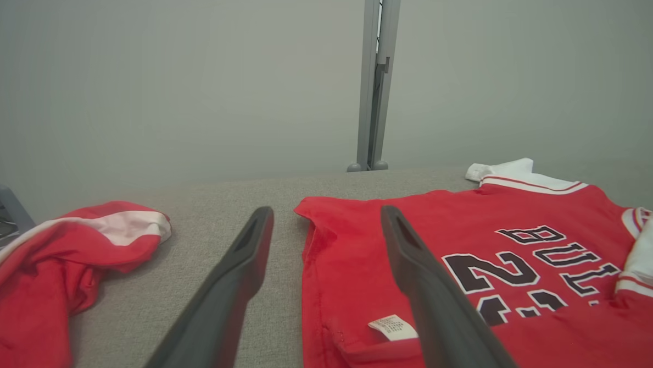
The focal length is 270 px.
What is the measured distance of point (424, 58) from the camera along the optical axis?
2.023ft

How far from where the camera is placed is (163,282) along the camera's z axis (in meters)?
0.246

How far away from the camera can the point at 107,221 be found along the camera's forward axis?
27.6 cm

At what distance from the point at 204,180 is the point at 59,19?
42.3 centimetres

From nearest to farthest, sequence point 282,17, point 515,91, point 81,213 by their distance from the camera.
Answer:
point 81,213 < point 282,17 < point 515,91

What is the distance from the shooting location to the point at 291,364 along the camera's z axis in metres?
0.181

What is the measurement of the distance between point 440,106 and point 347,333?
0.635 metres

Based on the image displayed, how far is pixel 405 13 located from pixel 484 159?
45.0 cm

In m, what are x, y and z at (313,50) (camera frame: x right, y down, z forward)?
(-0.027, -0.286, 0.584)

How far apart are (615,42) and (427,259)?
936 millimetres

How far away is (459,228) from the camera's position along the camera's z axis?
29.0cm

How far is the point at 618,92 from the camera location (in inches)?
26.50

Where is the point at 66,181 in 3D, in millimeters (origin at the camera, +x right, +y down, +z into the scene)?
(-676, -8, 686)

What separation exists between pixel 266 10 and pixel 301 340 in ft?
1.913

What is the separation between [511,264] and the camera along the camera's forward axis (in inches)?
9.59

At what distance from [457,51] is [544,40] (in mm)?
210

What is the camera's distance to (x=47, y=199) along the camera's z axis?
0.710 metres

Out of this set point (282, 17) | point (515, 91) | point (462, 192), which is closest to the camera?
point (462, 192)

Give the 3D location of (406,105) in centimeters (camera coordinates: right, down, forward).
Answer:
(20.1, -19.5, 67.3)

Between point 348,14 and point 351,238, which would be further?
point 348,14

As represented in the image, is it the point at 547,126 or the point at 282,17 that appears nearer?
the point at 282,17

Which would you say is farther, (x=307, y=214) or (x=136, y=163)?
(x=136, y=163)

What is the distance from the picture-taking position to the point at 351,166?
0.735 meters
